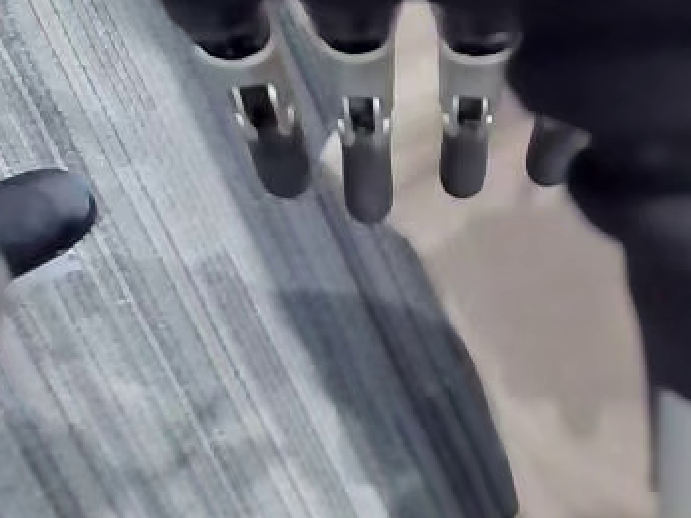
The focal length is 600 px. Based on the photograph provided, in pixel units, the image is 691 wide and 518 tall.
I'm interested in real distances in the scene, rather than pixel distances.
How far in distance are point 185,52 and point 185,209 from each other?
144 millimetres

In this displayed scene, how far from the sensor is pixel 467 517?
69.0cm

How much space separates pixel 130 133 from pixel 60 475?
0.300 m

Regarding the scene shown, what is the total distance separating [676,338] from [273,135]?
0.106 meters

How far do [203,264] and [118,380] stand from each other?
12.5cm

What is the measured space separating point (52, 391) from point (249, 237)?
0.212 metres

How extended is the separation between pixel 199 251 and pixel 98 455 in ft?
0.651

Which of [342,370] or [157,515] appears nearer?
[157,515]

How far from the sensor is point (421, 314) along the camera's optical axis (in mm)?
666

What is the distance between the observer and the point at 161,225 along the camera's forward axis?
58.2 cm

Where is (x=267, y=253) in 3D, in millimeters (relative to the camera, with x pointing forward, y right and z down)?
(615, -76, -5)

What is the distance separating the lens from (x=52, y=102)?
557mm

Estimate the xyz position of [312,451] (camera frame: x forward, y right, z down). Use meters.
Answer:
(0.623, -0.033, 0.199)

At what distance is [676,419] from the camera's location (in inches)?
2.47

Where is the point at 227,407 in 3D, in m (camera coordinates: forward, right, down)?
(0.595, -0.111, 0.144)

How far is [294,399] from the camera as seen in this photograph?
619mm

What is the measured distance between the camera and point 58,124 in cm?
55.7

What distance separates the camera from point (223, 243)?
60.1 cm

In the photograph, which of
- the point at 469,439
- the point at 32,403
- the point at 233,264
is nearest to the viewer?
the point at 32,403

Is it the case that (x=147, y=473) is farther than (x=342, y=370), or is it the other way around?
(x=342, y=370)

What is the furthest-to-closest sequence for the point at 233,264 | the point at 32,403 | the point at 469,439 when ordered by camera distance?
the point at 469,439, the point at 233,264, the point at 32,403

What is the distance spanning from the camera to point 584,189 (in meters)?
0.062

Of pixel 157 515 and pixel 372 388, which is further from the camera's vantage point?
pixel 372 388
